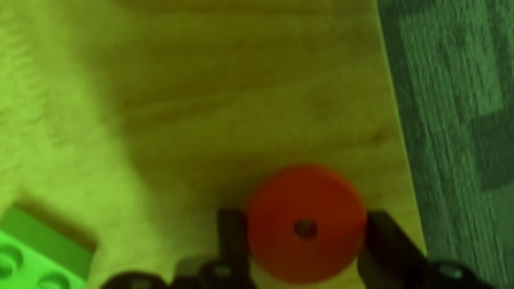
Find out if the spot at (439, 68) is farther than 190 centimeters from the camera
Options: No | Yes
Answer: No
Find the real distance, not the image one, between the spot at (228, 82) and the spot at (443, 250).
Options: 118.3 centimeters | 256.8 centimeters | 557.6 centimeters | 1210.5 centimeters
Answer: 118.3 centimeters
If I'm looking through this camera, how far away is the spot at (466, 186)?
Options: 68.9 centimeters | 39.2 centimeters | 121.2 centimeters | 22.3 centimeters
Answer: 121.2 centimeters
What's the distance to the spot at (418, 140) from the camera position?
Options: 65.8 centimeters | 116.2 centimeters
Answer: 116.2 centimeters
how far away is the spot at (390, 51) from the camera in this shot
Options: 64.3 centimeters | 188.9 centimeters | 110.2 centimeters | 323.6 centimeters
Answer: 110.2 centimeters
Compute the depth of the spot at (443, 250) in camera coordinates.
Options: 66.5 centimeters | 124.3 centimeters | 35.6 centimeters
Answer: 124.3 centimeters
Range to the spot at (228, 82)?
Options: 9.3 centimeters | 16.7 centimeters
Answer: 16.7 centimeters
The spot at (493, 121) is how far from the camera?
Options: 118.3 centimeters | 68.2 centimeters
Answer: 118.3 centimeters
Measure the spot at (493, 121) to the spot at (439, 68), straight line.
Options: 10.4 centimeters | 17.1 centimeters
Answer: 17.1 centimeters
